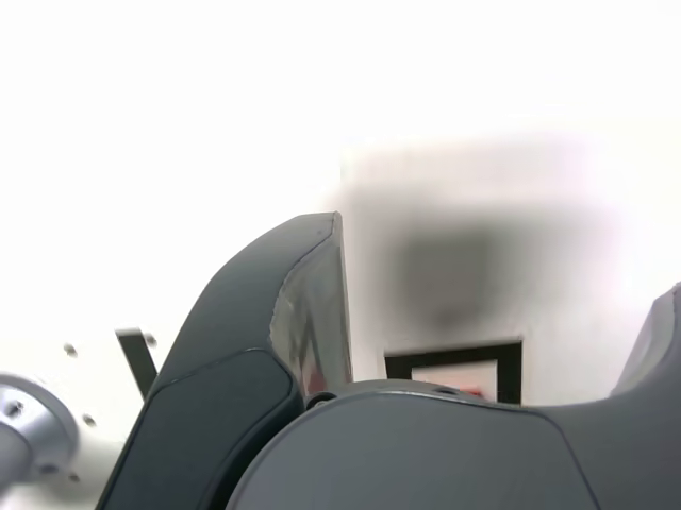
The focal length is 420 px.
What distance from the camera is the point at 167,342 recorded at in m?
0.30

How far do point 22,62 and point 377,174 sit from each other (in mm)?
215

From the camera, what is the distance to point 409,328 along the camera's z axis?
0.29 m

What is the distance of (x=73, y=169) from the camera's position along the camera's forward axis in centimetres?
25.9

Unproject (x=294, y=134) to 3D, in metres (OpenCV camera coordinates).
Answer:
(-0.025, -0.072, 0.245)

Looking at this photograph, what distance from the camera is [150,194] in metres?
0.26

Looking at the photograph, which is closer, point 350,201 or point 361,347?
point 350,201

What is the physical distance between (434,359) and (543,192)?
13.4 cm

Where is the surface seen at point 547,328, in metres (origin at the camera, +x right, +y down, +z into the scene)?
(0.145, 0.051, 0.285)

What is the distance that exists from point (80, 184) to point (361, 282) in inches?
7.52

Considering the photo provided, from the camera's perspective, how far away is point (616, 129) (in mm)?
236

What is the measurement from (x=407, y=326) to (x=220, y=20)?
22.0cm

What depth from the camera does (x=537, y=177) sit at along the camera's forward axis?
0.815 ft

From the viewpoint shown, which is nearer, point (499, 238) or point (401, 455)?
point (401, 455)

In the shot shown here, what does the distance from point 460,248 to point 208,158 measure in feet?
0.55

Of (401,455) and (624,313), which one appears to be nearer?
(401,455)

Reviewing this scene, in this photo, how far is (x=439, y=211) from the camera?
0.26 m

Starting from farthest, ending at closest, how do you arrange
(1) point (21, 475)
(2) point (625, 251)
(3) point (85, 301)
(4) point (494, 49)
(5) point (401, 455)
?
1. (1) point (21, 475)
2. (3) point (85, 301)
3. (2) point (625, 251)
4. (4) point (494, 49)
5. (5) point (401, 455)

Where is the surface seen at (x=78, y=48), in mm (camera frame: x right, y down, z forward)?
(-147, -118, 233)

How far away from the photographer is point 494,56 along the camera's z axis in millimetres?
226

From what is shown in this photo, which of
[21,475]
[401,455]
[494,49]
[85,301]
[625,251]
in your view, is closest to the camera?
[401,455]

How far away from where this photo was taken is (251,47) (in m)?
0.23
